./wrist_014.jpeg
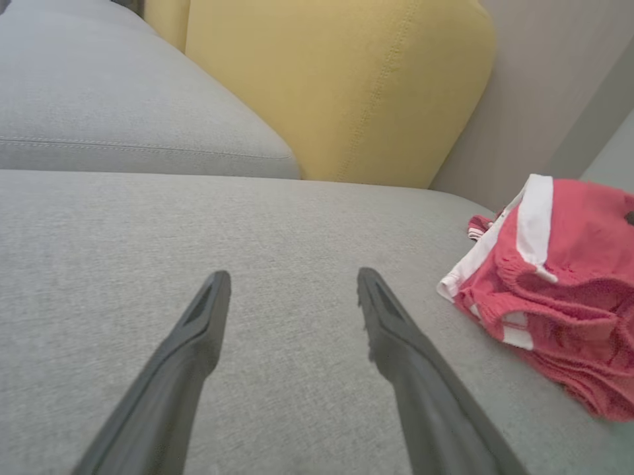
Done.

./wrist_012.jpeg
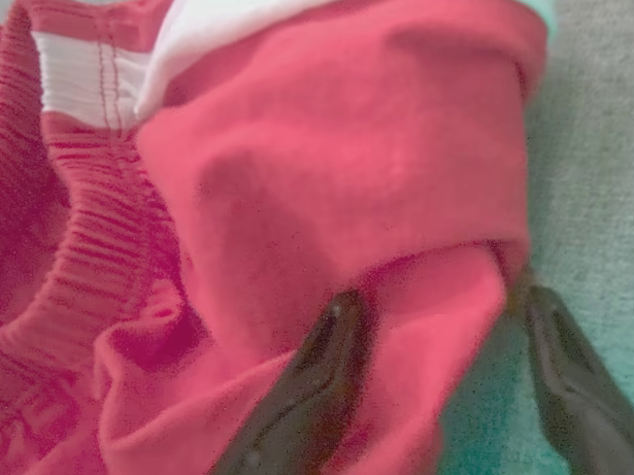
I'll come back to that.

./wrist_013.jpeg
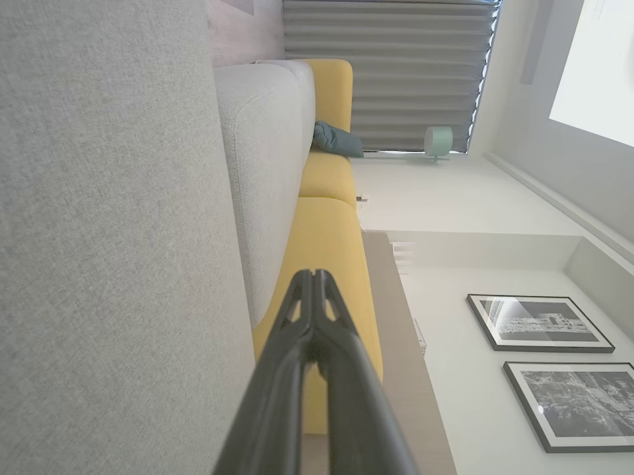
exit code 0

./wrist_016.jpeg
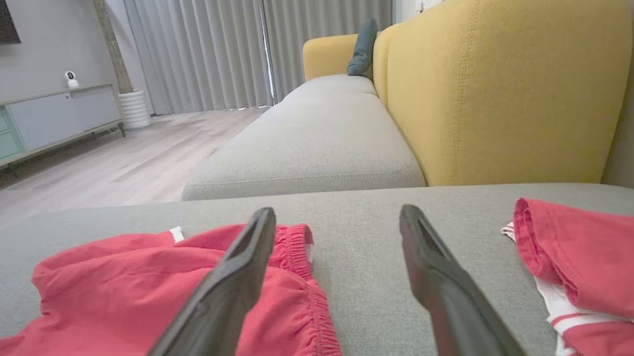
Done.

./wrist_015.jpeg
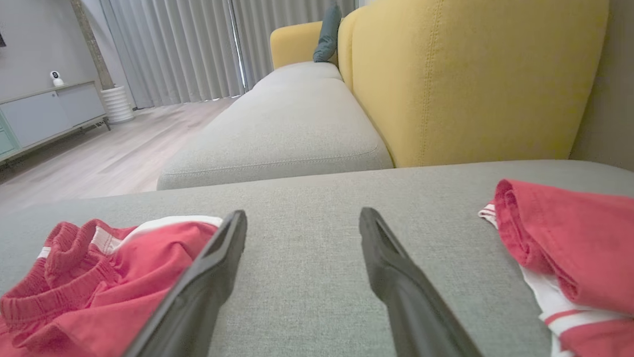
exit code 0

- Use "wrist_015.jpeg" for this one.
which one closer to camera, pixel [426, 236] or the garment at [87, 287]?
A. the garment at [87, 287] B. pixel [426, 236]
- A.
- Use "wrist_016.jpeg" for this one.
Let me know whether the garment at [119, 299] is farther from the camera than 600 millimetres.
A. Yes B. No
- B.
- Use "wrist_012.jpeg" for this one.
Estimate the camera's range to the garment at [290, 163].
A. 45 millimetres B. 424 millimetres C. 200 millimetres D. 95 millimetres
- D.
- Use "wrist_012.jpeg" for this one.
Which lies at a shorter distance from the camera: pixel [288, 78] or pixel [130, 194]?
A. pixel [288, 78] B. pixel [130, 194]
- A.
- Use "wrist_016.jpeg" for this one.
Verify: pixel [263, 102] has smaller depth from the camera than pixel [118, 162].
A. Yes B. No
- B.
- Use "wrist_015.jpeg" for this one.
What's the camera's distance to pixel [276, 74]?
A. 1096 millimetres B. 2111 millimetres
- B.
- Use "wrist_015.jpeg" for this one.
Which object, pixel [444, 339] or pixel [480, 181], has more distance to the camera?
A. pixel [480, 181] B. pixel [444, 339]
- A.
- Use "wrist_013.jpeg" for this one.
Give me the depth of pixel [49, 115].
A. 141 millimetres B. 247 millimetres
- A.
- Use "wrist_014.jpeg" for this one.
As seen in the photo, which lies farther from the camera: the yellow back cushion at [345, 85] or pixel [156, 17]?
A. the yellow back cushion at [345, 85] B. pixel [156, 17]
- B.
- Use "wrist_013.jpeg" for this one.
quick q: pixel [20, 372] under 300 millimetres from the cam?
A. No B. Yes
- B.
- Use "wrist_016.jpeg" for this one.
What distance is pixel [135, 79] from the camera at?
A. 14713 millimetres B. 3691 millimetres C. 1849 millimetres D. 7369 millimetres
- B.
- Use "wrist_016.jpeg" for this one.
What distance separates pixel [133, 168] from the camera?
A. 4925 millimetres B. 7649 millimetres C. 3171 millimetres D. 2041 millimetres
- D.
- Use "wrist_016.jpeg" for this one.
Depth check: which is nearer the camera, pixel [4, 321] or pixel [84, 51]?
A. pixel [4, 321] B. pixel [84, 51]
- A.
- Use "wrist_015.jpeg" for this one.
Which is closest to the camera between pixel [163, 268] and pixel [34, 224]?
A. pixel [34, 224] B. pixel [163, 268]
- B.
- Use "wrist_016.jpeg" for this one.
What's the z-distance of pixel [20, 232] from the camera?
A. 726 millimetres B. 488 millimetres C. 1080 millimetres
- B.
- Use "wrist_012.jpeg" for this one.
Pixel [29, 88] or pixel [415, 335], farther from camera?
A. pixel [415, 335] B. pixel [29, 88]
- B.
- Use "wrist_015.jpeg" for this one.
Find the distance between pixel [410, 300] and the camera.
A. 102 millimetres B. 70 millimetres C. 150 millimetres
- B.
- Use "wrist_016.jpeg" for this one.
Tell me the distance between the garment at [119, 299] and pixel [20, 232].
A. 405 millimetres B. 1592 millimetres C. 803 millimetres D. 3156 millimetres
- A.
